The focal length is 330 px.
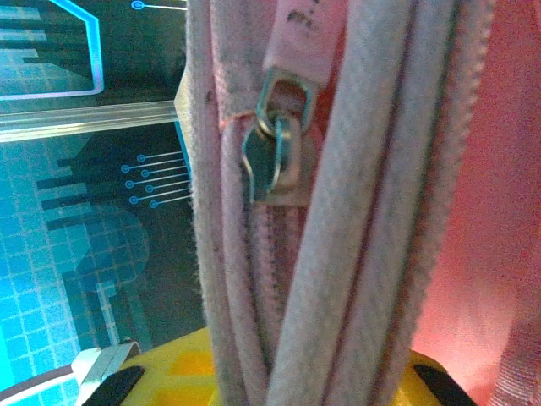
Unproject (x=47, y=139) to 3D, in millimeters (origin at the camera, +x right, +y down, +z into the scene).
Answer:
(-465, -138, 681)

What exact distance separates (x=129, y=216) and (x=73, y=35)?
1.193ft

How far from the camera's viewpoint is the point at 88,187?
2.294 ft

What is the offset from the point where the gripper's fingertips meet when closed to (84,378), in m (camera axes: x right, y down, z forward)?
(-0.119, 0.073, 0.112)

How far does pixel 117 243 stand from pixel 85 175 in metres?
0.159

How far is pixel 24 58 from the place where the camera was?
1.676 ft

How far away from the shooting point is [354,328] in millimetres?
54

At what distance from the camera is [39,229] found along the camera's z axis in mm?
651

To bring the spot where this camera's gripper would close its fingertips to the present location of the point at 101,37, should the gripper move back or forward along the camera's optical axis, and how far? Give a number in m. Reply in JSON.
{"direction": "forward", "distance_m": 0.421}

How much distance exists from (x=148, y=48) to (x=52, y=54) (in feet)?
0.480

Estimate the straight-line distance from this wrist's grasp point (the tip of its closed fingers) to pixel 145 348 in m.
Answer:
0.711

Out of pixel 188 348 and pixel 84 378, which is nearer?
pixel 188 348

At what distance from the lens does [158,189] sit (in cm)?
76.0

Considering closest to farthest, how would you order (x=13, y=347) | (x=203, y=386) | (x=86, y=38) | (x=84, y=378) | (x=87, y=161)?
(x=203, y=386), (x=84, y=378), (x=86, y=38), (x=13, y=347), (x=87, y=161)

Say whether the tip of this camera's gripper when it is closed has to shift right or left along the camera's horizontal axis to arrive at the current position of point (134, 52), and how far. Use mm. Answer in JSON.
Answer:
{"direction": "left", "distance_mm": 239}

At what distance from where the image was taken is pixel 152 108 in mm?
756

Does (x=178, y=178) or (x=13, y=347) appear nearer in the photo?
(x=13, y=347)

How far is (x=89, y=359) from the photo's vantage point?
0.223 metres

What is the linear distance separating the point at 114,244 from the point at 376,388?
73.8 centimetres

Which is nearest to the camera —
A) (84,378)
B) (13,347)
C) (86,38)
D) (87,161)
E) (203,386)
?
(203,386)

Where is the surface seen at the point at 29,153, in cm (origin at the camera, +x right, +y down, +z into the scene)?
(-49.2, -10.7, 66.3)

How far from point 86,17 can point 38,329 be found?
22.01 inches

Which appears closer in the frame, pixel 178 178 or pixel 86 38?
pixel 86 38

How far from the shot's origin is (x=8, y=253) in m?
0.624

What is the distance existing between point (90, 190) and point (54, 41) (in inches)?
11.94

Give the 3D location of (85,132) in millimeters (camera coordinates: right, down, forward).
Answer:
(-399, -159, 705)

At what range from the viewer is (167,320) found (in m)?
0.722
